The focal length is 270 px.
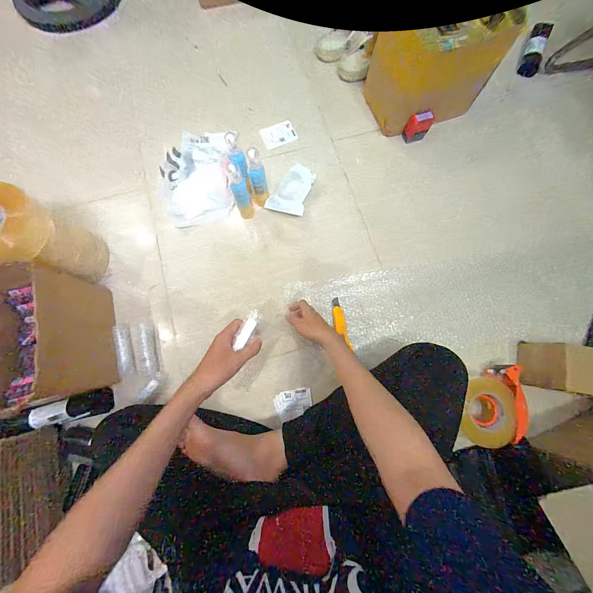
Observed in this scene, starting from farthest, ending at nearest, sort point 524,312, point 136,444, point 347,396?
1. point 524,312
2. point 347,396
3. point 136,444

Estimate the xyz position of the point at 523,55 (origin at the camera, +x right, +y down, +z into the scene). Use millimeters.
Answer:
(767, -817, 908)

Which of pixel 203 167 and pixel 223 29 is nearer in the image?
pixel 203 167

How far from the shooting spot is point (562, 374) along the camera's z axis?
0.607m

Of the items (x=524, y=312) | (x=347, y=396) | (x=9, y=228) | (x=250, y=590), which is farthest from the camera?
(x=524, y=312)

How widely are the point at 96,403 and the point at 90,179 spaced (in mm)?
842

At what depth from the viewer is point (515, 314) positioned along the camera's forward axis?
67.9cm

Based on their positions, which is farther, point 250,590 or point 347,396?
point 347,396

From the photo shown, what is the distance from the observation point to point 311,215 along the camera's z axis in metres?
0.781

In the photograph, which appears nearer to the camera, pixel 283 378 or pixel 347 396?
pixel 347 396

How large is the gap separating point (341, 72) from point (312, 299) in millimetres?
806

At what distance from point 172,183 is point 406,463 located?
0.854 m

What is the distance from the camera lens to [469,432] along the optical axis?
0.622 m

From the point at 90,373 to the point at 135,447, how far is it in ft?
1.310

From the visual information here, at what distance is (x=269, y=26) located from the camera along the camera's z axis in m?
0.974

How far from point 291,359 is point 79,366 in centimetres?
50.1

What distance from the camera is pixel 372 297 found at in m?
0.726

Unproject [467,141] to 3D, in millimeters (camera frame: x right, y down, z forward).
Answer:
(538, -487, 845)

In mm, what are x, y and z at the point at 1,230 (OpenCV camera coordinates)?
(-602, -135, 548)

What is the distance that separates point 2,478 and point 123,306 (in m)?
0.392

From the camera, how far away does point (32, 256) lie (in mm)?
562

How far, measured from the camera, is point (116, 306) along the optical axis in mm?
715

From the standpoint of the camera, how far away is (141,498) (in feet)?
1.144
